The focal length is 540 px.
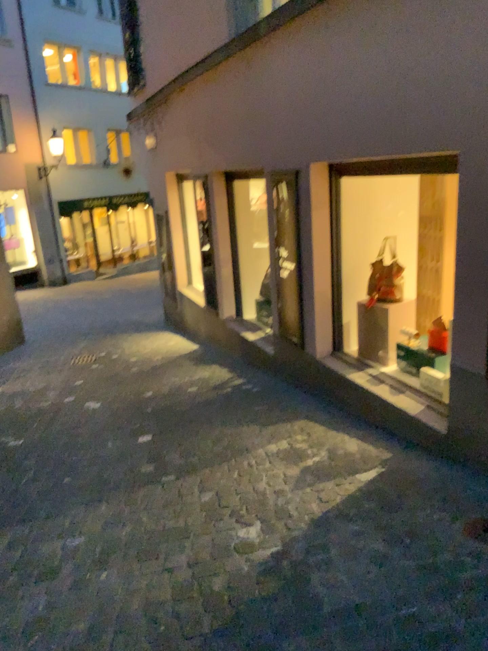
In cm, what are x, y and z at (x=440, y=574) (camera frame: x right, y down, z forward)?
(73, 95, 200)

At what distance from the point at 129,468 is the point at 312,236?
6.91 ft

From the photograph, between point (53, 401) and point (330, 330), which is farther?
point (53, 401)

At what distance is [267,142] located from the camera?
4.52 m

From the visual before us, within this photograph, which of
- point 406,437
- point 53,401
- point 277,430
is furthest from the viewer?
point 53,401

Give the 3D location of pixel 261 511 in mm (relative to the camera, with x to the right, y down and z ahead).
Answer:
(92, 934, 2625)

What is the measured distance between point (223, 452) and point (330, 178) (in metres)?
2.07

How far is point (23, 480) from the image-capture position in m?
3.29

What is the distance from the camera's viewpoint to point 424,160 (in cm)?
291

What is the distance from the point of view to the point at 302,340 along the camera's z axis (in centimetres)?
443

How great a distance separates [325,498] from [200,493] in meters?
0.66

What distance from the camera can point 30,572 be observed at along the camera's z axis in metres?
2.32

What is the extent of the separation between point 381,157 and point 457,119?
619 mm

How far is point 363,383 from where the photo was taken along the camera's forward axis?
148 inches

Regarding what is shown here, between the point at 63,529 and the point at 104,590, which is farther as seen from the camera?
the point at 63,529

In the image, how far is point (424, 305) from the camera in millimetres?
4547

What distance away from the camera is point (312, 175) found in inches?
155

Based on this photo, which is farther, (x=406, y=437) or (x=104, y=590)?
(x=406, y=437)

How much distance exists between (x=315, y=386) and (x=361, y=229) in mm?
1325

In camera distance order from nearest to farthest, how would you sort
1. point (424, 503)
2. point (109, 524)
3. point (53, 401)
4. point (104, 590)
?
point (104, 590) < point (424, 503) < point (109, 524) < point (53, 401)

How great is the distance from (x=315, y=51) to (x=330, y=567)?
3162 mm

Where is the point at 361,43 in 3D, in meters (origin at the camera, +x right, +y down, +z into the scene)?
(0.69, -1.60, 3.16)

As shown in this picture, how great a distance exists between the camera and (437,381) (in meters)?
3.51
